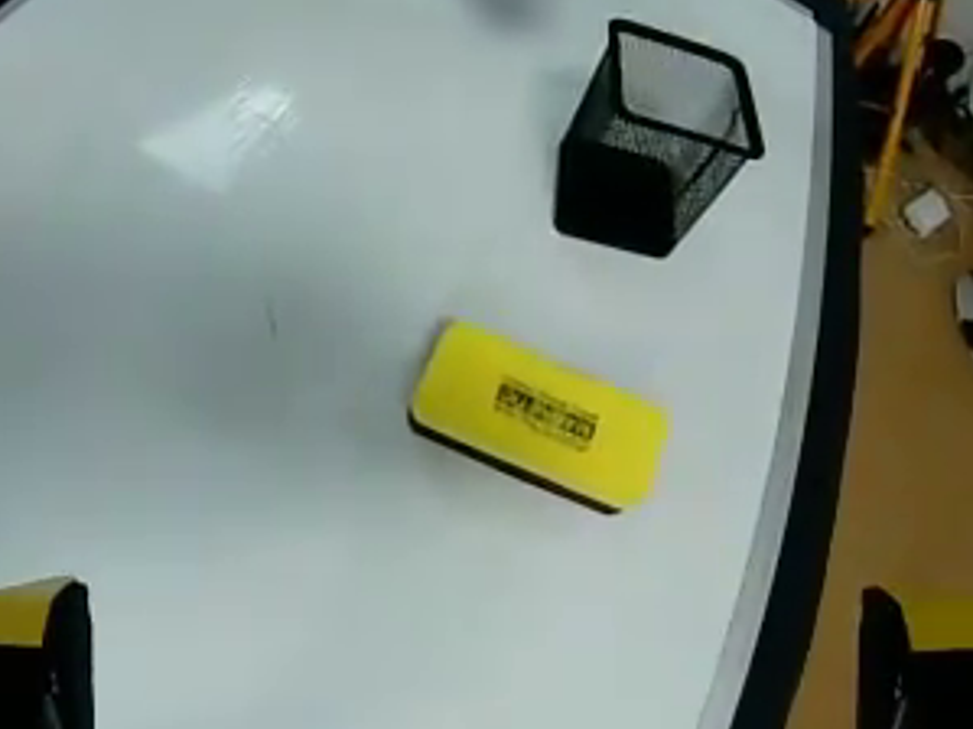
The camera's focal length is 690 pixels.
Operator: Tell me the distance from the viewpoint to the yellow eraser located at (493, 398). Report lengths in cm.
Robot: 29.1 cm
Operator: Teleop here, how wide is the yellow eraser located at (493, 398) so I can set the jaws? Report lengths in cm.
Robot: 5.0 cm
